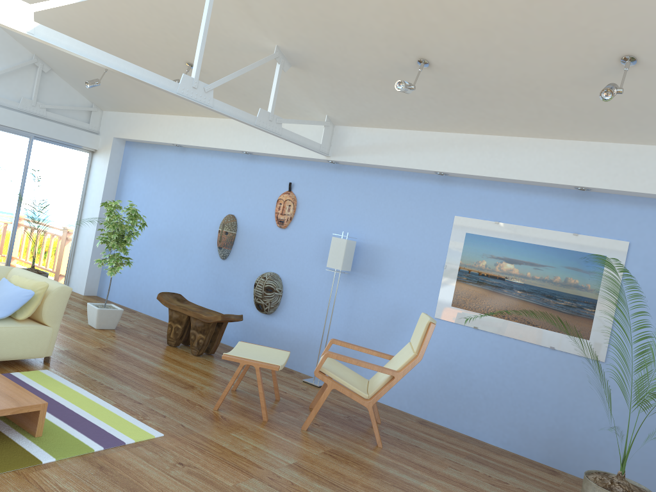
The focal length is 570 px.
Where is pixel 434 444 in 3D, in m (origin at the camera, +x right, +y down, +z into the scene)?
(0.84, 1.56, 4.47)

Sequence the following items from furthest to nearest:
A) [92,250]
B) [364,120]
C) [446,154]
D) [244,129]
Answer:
[92,250]
[244,129]
[364,120]
[446,154]

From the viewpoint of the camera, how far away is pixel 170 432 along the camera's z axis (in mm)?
3704

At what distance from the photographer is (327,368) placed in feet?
14.3

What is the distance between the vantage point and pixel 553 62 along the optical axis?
3.76m

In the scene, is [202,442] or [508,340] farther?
[508,340]

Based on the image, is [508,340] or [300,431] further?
[508,340]

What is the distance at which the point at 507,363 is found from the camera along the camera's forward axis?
475cm

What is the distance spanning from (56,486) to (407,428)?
9.25 ft

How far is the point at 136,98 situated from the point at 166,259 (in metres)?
2.04

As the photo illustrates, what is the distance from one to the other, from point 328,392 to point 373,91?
2.54m

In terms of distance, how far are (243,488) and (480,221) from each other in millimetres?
3014

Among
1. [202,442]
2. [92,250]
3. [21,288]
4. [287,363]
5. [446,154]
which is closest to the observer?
[202,442]

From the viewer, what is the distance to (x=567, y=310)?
178 inches

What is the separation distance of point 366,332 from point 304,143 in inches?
75.1

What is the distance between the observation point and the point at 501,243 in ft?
15.9

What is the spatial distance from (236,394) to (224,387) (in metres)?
0.18

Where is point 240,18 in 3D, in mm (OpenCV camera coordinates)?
(-722, -1876, 4693)

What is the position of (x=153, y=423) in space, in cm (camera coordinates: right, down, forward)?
(-116, 118, 378)

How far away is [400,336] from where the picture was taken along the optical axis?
531 cm

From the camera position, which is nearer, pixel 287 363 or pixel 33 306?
pixel 33 306

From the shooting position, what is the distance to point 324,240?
5891 mm

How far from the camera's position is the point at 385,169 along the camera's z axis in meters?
5.56
